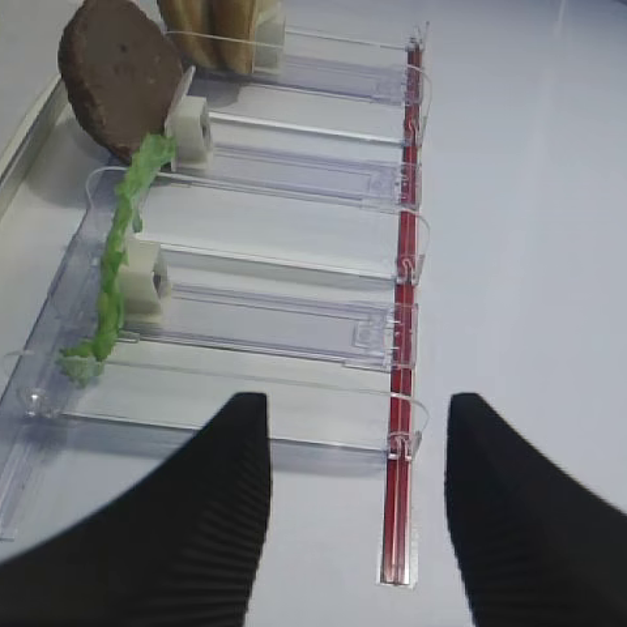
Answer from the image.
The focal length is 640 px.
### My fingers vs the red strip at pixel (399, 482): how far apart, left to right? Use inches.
Right by 0.7 inches

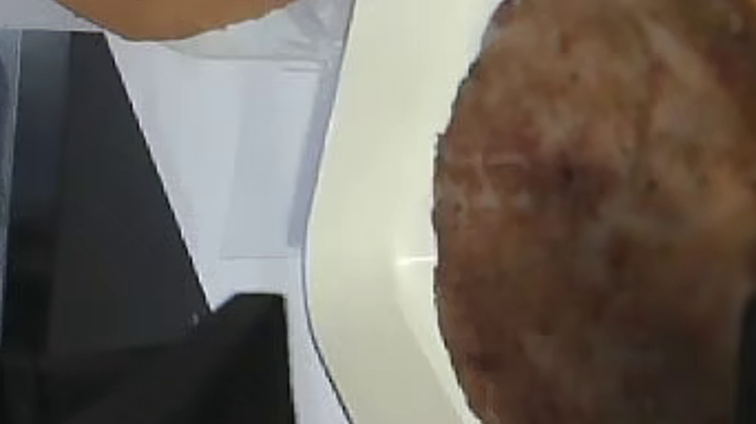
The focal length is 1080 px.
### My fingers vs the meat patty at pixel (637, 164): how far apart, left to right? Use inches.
Right by 0.7 inches

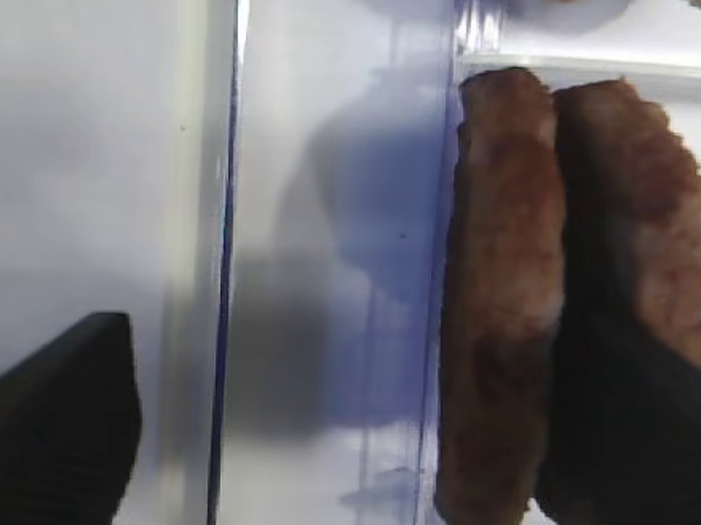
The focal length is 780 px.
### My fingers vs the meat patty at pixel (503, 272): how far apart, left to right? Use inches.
Right by 0.9 inches

